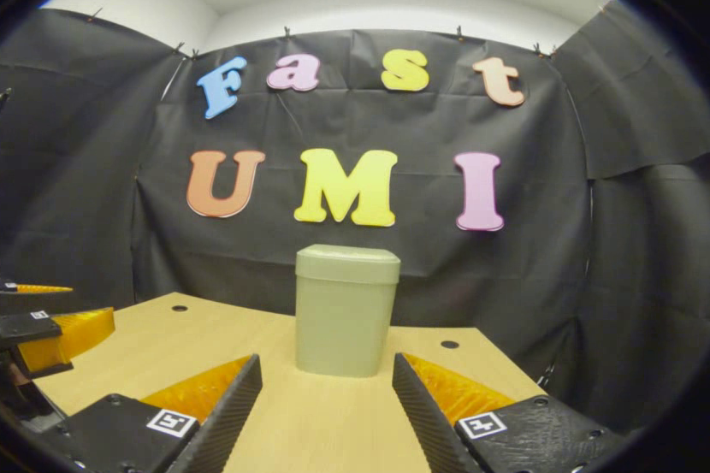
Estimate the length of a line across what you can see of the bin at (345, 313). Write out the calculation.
Physical size ≈ 18.9 cm
Edge pixels: (295, 308), (391, 315)
Apparent size = sqrt((391 - 295)^2 + (315 - 308)^2) = 96 px
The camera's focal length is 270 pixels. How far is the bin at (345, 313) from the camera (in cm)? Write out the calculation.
Distance from the camera = focal length * physical size / apparent size = 270 * 18.9 / 96 = 53.2 cm
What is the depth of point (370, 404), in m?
0.43
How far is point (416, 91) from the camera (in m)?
0.90
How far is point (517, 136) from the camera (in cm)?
76.1
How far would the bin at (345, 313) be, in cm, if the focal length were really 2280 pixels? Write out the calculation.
Distance from the camera = focal length * physical size / apparent size = 2280 * 18.9 / 96 = 448.9 cm
